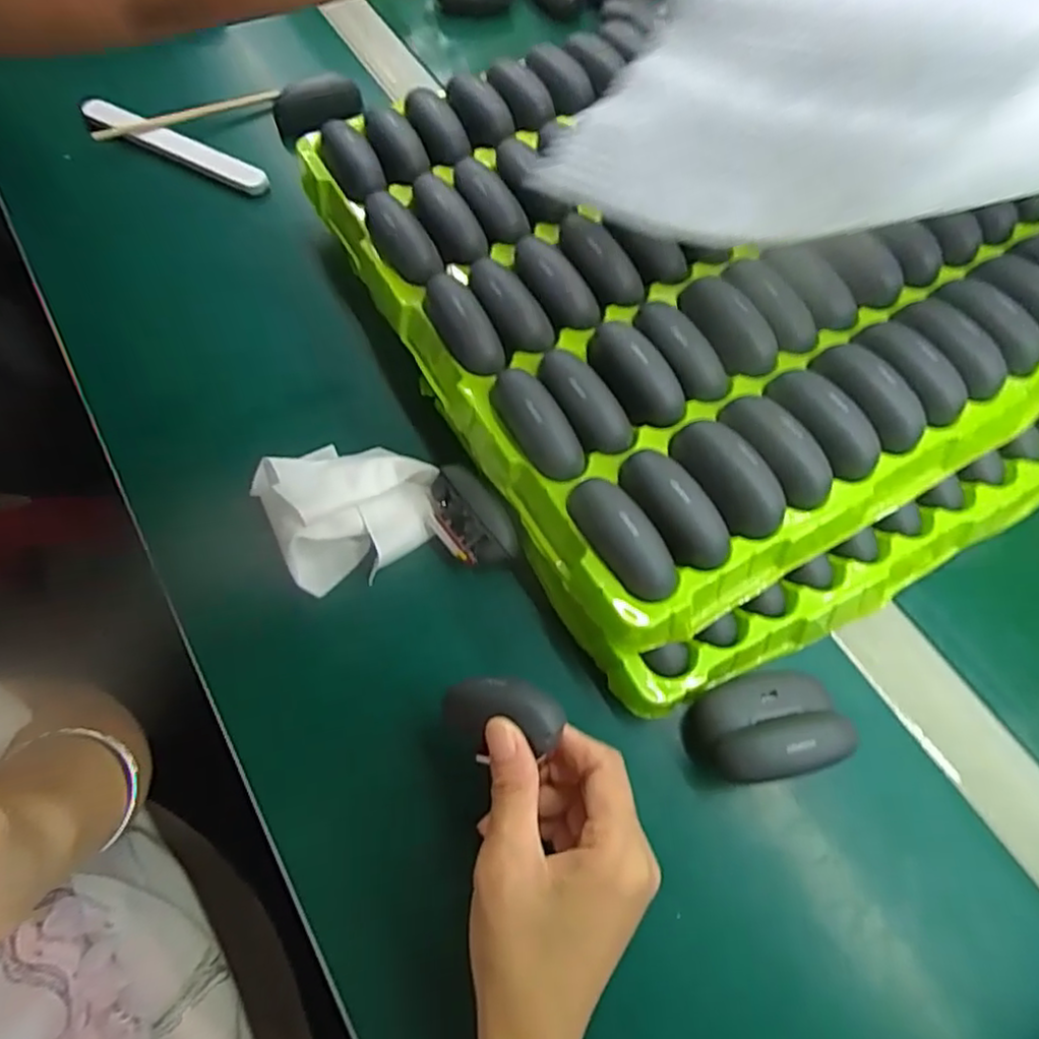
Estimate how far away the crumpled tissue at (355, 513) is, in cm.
38.8
